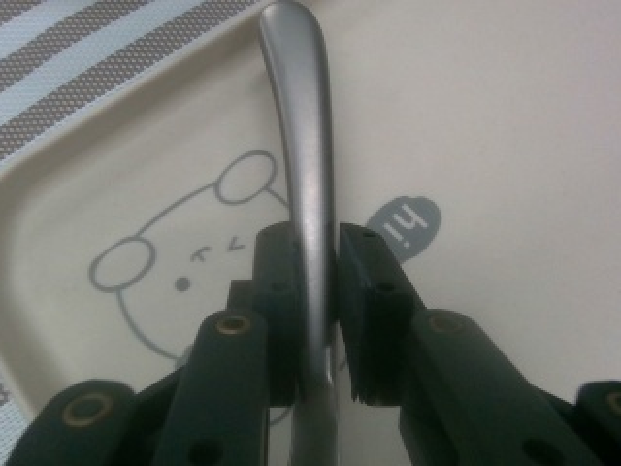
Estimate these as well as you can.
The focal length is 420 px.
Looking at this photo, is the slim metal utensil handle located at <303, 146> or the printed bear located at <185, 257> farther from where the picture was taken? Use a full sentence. Between the slim metal utensil handle located at <303, 146> and the printed bear located at <185, 257>, the greater distance from the camera belongs to the printed bear.
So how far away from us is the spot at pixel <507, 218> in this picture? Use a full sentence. From where the picture was taken, the spot at pixel <507, 218> is about 0.141m away.
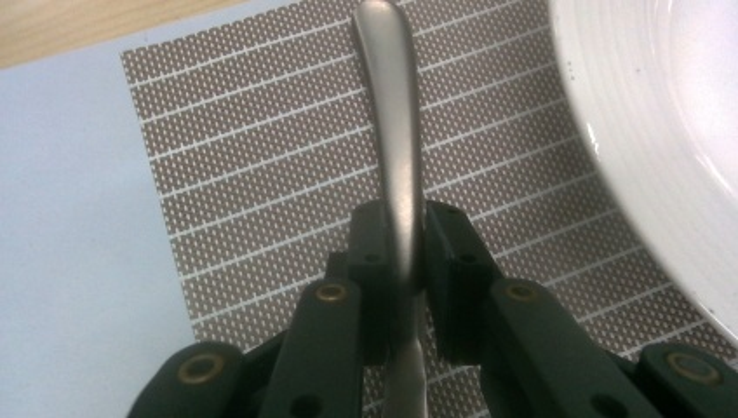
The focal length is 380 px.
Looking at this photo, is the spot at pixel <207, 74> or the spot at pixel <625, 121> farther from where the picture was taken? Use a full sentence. Between the spot at pixel <207, 74> and the spot at pixel <625, 121>, the greater distance from the camera belongs to the spot at pixel <207, 74>.
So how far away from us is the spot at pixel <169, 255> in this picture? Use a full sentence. From where the picture was taken, the spot at pixel <169, 255> is about 0.109m away.
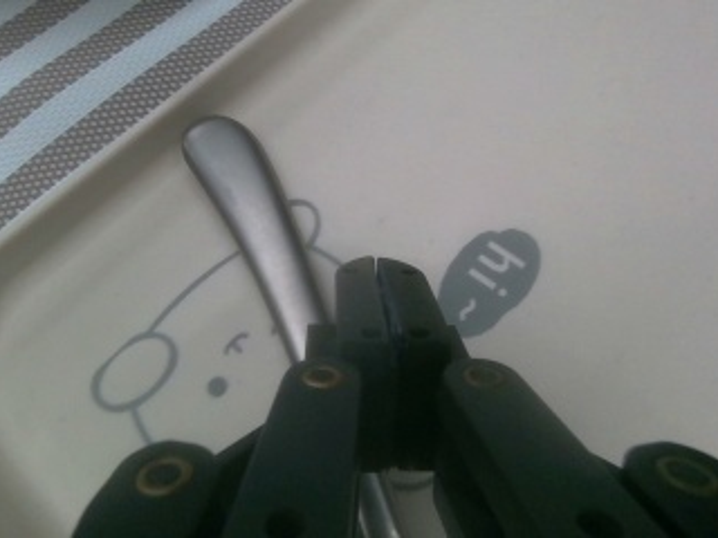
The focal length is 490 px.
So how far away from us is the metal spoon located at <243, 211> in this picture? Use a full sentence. From where the picture was taken, the metal spoon located at <243, 211> is about 0.117m away.
